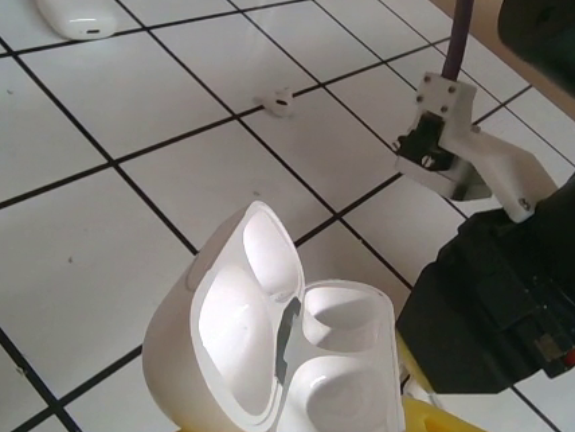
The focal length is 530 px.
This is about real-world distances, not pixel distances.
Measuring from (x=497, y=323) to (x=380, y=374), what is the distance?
141 millimetres

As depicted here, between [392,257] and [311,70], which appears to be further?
[311,70]

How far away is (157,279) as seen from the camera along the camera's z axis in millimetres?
269

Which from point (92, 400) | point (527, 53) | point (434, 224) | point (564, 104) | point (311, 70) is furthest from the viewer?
point (564, 104)

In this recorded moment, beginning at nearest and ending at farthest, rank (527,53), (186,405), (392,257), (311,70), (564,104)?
1. (186,405)
2. (527,53)
3. (392,257)
4. (311,70)
5. (564,104)

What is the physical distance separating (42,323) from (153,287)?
0.05 metres

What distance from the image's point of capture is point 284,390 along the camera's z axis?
0.08 m

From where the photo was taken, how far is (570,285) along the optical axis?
7.67 inches

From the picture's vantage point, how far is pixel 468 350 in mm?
217

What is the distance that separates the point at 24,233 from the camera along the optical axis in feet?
0.85

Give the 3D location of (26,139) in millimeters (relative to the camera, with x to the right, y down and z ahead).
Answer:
(-142, -41, 294)

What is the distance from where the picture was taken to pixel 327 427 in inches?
2.96

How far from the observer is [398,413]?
0.246 feet

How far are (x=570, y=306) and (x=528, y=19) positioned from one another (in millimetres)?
107

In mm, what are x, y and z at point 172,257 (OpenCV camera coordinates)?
(-60, 22, 281)

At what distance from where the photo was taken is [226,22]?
0.45 meters

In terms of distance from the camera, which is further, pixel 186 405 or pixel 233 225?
pixel 233 225

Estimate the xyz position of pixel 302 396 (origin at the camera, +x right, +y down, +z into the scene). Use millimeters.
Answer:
(2, 27, 79)

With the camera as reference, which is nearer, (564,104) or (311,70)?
(311,70)

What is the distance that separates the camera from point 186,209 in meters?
0.30

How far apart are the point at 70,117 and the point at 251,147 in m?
0.11

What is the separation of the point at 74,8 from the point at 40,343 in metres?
0.23
